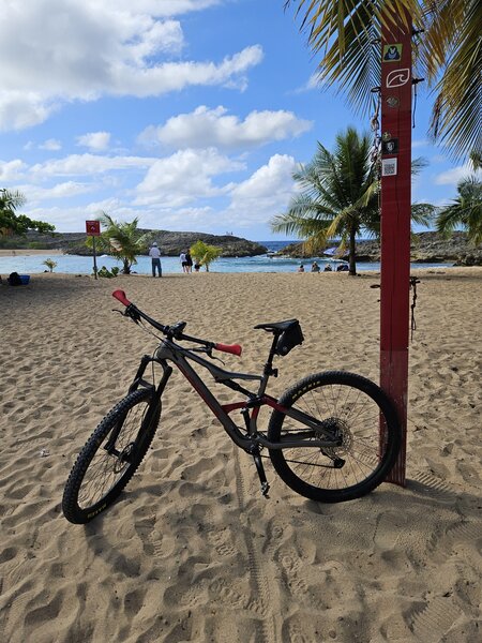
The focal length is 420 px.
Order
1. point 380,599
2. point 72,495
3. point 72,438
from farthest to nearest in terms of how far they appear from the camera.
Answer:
1. point 72,438
2. point 72,495
3. point 380,599

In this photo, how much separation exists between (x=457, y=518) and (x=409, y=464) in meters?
0.62

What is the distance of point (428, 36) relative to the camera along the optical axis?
4.61 meters

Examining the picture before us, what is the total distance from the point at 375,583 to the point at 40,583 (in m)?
1.71

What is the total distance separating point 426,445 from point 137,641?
99.1 inches

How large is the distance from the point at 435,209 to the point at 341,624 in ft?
57.2

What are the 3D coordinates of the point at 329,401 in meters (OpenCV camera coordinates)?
(0.66, 0.60, 3.16)

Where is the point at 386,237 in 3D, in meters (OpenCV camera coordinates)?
(0.88, -0.51, 2.56)

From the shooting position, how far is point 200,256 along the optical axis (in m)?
28.0

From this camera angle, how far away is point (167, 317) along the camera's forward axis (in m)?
9.46

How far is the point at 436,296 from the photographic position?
1147 centimetres

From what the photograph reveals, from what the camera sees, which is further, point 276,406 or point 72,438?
point 72,438

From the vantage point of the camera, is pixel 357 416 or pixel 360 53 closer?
pixel 357 416

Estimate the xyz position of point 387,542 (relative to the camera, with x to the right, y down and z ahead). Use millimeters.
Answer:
(821, 1243, 2375)

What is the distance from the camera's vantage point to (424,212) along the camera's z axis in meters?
16.4

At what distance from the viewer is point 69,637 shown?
6.23ft

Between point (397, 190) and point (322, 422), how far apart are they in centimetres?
146

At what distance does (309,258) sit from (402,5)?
188ft

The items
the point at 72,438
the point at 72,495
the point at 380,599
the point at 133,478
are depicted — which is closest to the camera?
the point at 380,599

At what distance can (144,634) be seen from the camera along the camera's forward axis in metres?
1.89

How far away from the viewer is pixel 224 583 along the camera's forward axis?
7.05 ft

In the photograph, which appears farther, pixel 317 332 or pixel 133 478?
pixel 317 332

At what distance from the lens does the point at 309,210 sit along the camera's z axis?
17156mm
